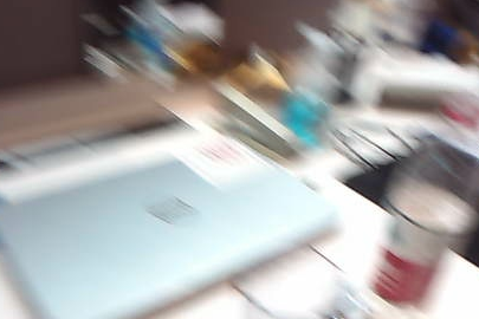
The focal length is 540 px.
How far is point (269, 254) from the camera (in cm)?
55.1
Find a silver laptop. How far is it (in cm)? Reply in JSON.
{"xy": [101, 253], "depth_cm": 51.7}
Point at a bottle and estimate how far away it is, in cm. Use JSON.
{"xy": [435, 197], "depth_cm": 41.6}
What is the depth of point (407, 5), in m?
1.12
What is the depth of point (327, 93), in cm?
74.7
